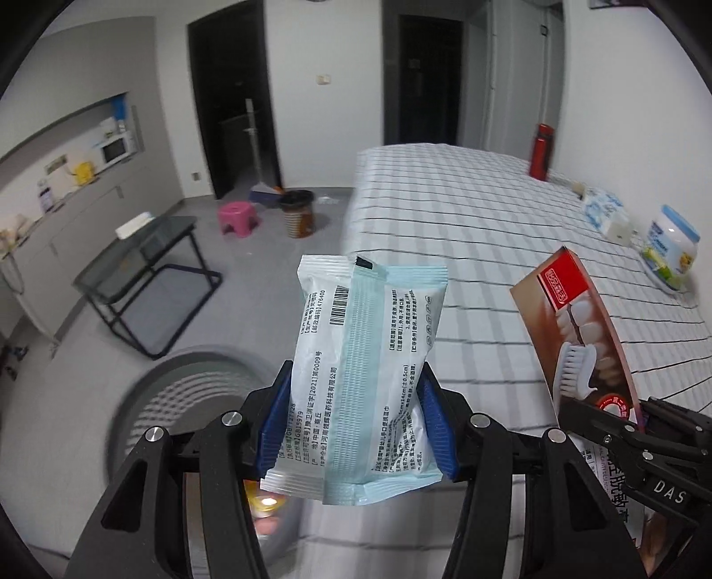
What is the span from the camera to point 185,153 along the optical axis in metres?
2.14

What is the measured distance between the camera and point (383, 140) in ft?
6.52

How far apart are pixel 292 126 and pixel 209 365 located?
7.483 feet

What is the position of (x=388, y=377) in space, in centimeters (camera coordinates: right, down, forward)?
(1.2, 3.0, 10.0)

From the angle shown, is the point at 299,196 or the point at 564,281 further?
the point at 299,196

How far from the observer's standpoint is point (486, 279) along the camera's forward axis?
0.32 metres

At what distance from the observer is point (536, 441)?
0.218 ft

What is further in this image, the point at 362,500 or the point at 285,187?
the point at 285,187

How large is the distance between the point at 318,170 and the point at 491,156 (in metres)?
1.76

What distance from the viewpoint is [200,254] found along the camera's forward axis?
1.28 meters

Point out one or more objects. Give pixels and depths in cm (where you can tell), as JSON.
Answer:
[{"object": "pale wipes packet", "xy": [365, 379], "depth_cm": 9.9}, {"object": "mesh bin", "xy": [187, 401]}, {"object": "checked table", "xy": [490, 232], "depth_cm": 40.6}]

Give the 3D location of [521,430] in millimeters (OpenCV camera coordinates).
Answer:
(140, 113, 181)

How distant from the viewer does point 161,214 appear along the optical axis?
219.8cm

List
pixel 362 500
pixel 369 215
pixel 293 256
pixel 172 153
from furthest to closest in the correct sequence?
pixel 172 153 → pixel 293 256 → pixel 369 215 → pixel 362 500

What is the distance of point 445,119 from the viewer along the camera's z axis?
9.531 feet

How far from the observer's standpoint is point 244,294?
1.43m

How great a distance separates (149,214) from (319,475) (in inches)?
74.86

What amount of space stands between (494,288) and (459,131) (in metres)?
3.42
